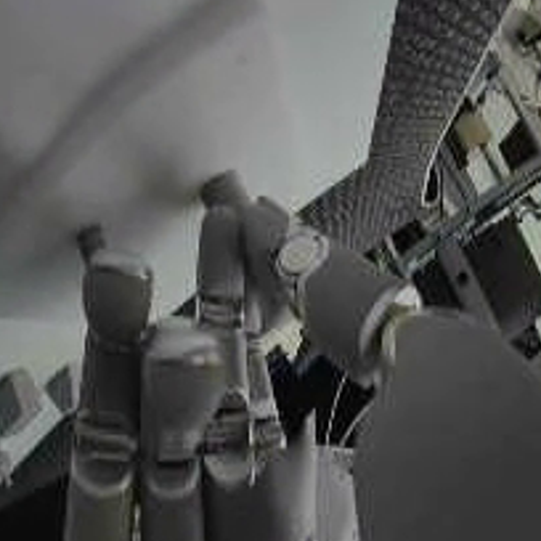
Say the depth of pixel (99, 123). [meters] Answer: 0.08 meters
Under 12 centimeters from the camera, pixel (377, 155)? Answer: no
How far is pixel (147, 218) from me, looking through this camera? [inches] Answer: 5 inches
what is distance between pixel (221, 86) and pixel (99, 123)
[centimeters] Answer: 3 centimeters
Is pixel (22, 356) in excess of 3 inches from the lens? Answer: yes
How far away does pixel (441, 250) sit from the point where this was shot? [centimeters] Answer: 105 centimeters
